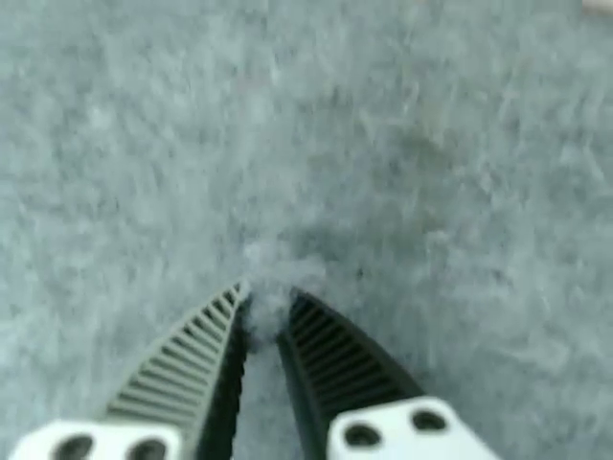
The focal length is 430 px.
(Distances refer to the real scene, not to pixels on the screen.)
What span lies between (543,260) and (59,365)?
0.537 ft

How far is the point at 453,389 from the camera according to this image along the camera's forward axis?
0.460ft

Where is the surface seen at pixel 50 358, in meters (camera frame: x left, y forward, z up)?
(0.081, 0.138, -0.040)

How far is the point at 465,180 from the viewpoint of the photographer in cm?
15.5

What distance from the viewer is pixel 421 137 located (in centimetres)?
15.9

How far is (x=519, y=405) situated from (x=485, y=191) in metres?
0.072

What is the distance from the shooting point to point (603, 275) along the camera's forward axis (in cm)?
14.9

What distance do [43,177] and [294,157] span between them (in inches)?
3.42

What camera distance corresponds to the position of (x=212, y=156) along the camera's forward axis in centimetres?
15.4

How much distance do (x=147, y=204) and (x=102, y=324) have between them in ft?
0.137

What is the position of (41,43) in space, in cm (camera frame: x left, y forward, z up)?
(9.8, 16.0, 7.0)

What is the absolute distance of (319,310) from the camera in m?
0.112

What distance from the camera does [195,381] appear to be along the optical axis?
0.288 ft

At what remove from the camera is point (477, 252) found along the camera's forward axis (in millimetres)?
150

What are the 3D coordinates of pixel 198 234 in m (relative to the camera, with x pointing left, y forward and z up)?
(0.037, 0.148, 0.000)

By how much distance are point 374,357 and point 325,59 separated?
0.383 feet

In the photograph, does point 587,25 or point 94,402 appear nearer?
point 94,402

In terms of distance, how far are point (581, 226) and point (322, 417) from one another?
0.403ft

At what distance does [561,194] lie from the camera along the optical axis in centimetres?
15.5
